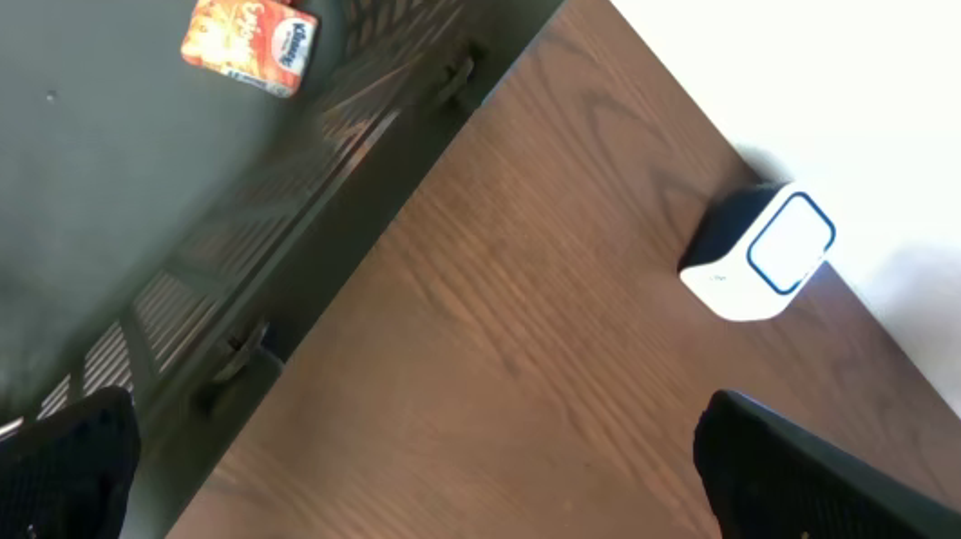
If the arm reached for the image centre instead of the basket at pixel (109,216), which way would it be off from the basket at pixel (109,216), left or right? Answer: right
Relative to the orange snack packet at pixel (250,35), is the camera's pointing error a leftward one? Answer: no
